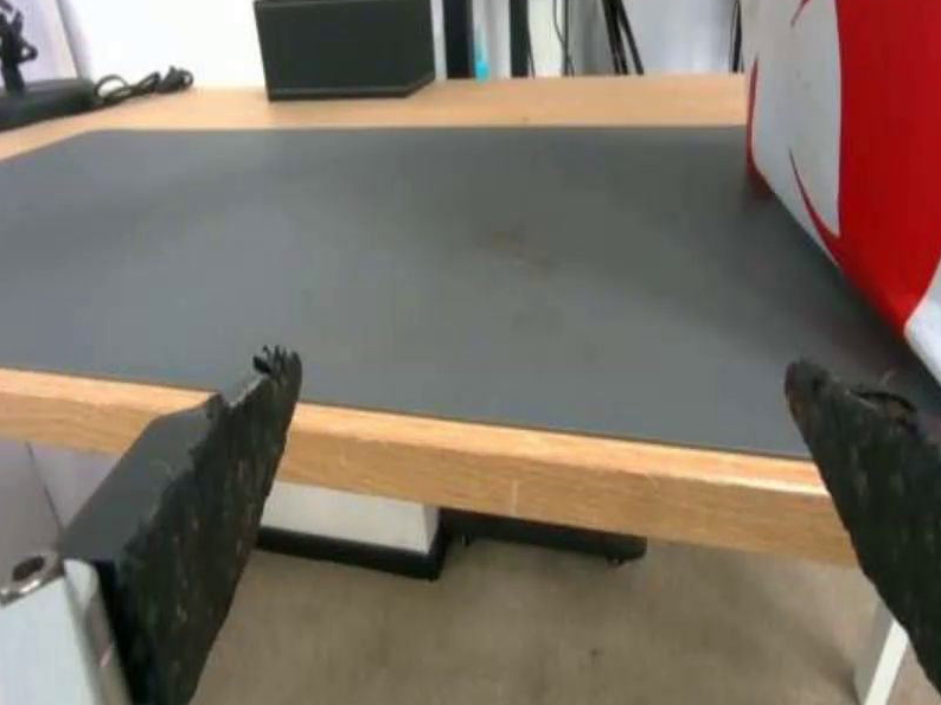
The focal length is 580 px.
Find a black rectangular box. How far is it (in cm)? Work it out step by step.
Position in the image: (345, 42)
Endpoints: (260, 51), (433, 38)
Apparent size = sqrt((433 - 260)**2 + (51 - 38)**2) = 173 px
True size ~ 22.7 cm
Depth = focal length * true size / apparent size = 580 * 22.7 / 173 = 76.1 cm
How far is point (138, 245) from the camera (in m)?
0.41
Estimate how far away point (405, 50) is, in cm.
73.0
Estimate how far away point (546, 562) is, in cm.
123.4
